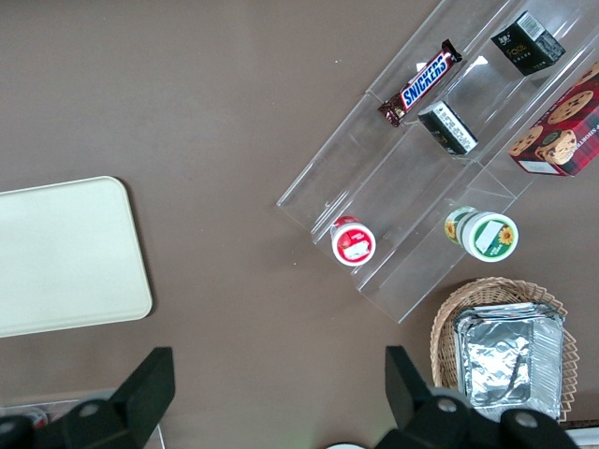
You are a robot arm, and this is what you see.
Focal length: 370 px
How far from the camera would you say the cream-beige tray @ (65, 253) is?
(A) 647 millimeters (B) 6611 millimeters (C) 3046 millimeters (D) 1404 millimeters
A
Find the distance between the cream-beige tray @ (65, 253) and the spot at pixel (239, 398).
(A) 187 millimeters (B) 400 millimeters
B
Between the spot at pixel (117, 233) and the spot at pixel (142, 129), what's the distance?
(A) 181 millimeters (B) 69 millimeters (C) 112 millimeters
A
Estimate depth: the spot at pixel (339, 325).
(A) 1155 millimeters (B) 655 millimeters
B
